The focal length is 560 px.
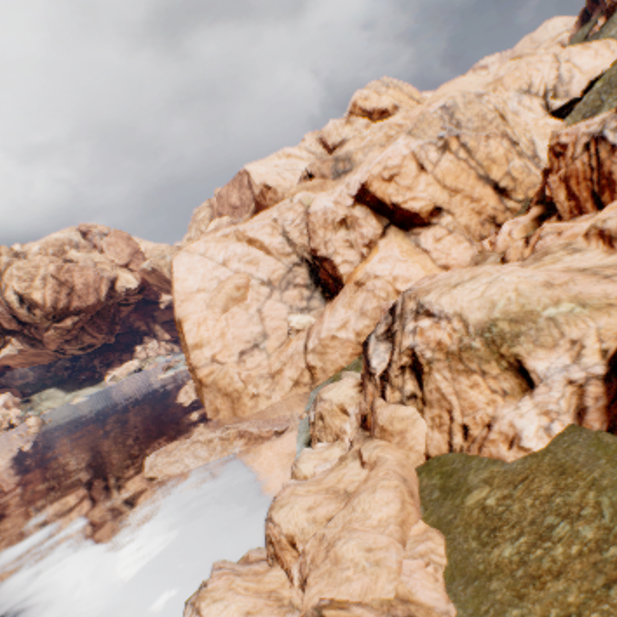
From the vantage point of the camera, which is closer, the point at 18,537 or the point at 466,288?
the point at 466,288

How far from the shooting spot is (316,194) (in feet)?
241

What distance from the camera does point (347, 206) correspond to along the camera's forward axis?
65.7 metres

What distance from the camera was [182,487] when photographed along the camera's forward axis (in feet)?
141

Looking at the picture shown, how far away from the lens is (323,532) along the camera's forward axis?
20.3 meters

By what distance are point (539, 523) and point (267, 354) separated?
2020 inches

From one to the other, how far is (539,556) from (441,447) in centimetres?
992

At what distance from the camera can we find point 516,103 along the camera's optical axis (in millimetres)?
73685

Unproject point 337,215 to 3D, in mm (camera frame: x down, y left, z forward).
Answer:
(-10233, -3328, 64303)

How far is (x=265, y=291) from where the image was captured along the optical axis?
228ft

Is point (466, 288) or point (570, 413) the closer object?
point (570, 413)

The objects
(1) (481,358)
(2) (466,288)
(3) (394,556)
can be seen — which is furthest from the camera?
(2) (466,288)

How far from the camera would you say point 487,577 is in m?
15.9

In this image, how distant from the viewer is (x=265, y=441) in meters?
46.0

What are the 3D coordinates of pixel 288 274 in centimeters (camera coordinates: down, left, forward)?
(-395, 239, 6996)

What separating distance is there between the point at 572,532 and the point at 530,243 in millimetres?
35399

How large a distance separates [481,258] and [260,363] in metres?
27.3

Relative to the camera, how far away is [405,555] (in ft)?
60.5

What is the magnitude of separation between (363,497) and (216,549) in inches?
527

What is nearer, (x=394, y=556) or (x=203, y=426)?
(x=394, y=556)

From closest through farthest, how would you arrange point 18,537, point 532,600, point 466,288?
1. point 532,600
2. point 466,288
3. point 18,537

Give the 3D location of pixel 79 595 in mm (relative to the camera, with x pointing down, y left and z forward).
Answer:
(16678, 13295, 31048)

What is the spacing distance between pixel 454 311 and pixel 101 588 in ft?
82.0
